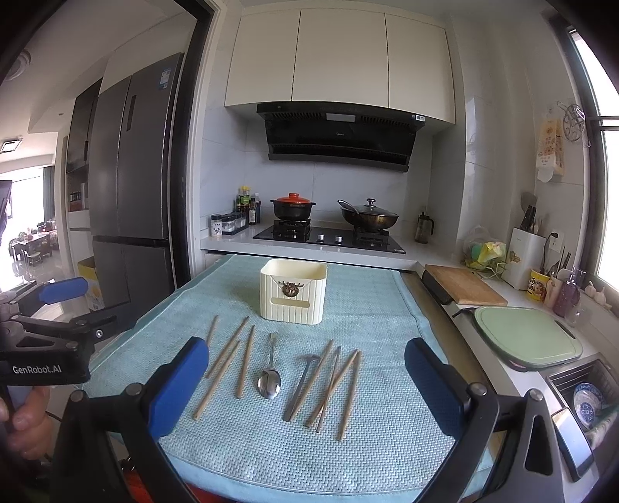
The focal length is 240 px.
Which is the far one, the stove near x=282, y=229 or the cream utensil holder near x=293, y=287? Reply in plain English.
The stove.
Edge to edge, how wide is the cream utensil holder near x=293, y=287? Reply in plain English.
Looks like 15.5 cm.
